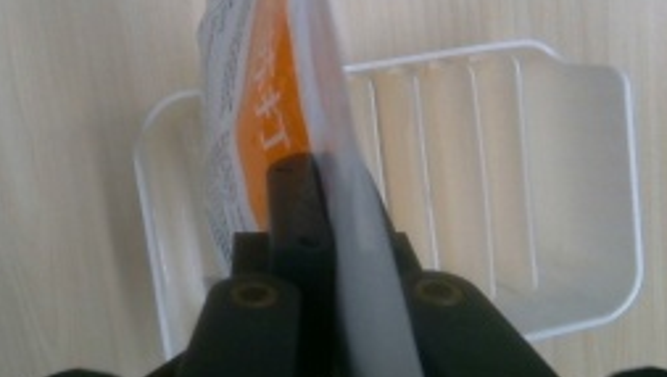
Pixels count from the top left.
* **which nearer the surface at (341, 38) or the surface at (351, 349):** surface at (351, 349)
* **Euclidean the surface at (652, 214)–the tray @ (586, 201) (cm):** 13.6
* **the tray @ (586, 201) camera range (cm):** 32.0
